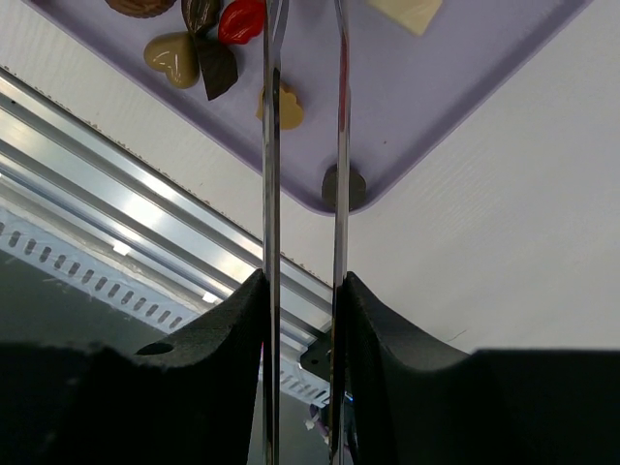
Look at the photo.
### Between the spot at (415,161) and the spot at (301,228), which is nearer the lens?
1) the spot at (301,228)
2) the spot at (415,161)
2

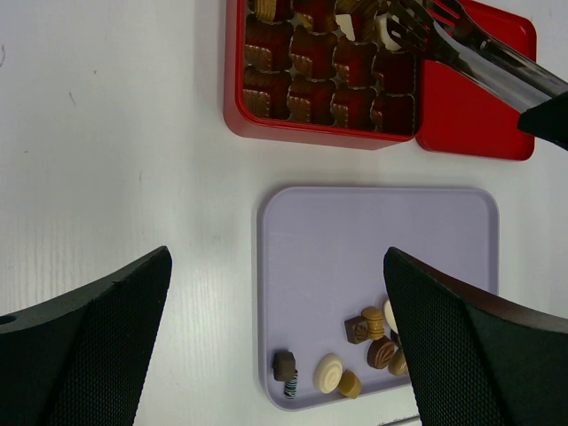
### Between the spot at (66,217) and the spot at (276,407), which is nearer the lens?
1) the spot at (66,217)
2) the spot at (276,407)
1

